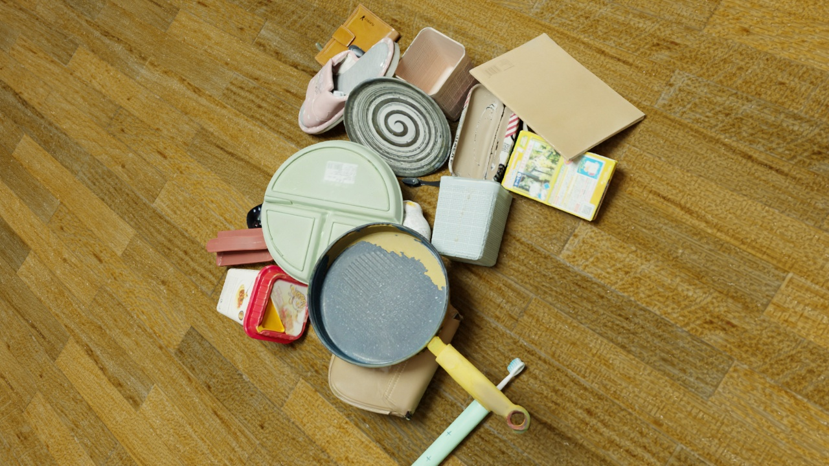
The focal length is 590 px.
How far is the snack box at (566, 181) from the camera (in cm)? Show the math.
Edges: (510, 154), (606, 190)
True size parallel to the image plane ≈ 14.4 cm
Apparent size = √((606 - 510)² + (190 - 154)²) = 103 px
Distance = focal length · true size / apparent size = 590 · 14.4 / 103 = 82.5 cm
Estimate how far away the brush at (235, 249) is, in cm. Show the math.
Edges: (207, 250), (266, 244)
True size parallel to the image plane ≈ 10.2 cm
Apparent size = √((266 - 207)² + (250 - 244)²) = 59 px
Distance = focal length · true size / apparent size = 590 · 10.2 / 59 = 102.0 cm
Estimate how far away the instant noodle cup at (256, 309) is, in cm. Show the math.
Edges: (217, 304), (307, 304)
True size parallel to the image plane ≈ 14.6 cm
Apparent size = 307 - 217 = 90 px
Distance = focal length · true size / apparent size = 590 · 14.6 / 90 = 95.7 cm
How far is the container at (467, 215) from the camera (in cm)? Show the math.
Edges: (478, 179), (464, 262)
True size parallel to the image plane ≈ 12.1 cm
Apparent size = √((478 - 464)² + (262 - 179)²) = 84 px
Distance = focal length · true size / apparent size = 590 · 12.1 / 84 = 85.0 cm
